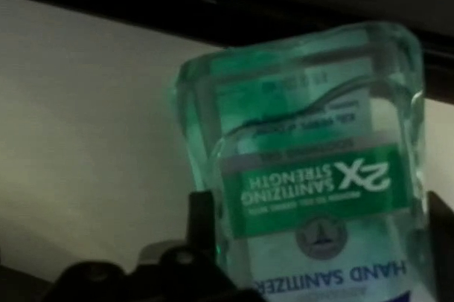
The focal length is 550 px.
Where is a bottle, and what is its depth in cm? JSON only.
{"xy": [300, 107], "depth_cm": 14.6}
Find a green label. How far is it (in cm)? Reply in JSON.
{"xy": [343, 185], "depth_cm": 14.5}
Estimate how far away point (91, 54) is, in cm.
19.2
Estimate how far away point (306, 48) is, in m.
0.15
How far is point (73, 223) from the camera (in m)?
0.20
